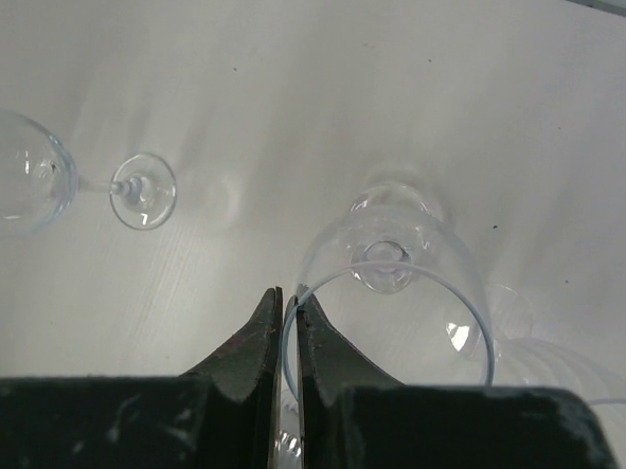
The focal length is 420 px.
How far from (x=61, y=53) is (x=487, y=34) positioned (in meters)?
0.382

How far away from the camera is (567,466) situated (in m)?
0.030

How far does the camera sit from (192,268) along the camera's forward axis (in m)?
0.367

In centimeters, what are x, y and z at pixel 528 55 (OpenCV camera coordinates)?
(15.4, -12.8, 30.1)

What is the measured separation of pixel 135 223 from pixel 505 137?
32.0 cm

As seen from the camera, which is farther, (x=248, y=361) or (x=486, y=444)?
(x=248, y=361)

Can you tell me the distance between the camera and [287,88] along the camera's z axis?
0.343 metres

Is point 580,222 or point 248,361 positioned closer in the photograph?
point 248,361

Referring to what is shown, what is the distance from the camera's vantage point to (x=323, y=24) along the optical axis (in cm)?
33.5

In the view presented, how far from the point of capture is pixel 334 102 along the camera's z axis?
0.334m

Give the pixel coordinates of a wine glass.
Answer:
(387, 264)

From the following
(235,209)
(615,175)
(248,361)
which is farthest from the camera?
(235,209)

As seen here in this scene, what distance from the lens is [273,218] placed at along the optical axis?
34.9 centimetres

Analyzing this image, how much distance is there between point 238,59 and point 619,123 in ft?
0.952

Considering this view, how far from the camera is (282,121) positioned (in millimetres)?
345

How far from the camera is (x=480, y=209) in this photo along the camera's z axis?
0.311 metres

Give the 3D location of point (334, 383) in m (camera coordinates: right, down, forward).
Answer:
(0.004, 0.025, 0.069)

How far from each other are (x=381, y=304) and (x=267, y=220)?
11.6cm
